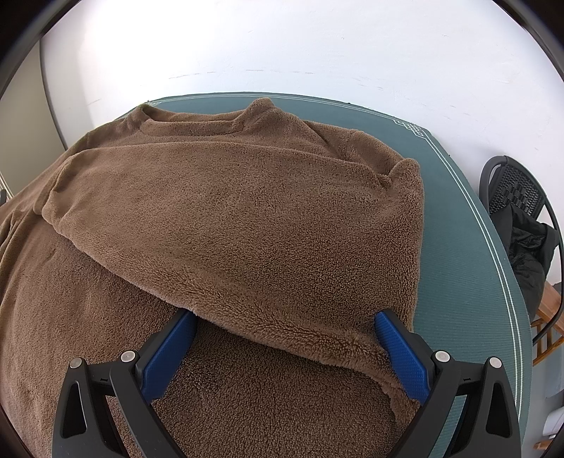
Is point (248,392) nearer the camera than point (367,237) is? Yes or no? Yes
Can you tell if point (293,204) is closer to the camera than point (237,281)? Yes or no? No
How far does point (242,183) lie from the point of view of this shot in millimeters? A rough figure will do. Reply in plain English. 150 mm.
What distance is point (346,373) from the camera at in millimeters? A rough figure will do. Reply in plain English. 86 mm, roughly.
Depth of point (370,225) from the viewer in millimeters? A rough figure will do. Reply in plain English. Roughly 131 mm from the viewpoint.
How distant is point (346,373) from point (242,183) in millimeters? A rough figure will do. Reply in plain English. Best guess: 136 mm.
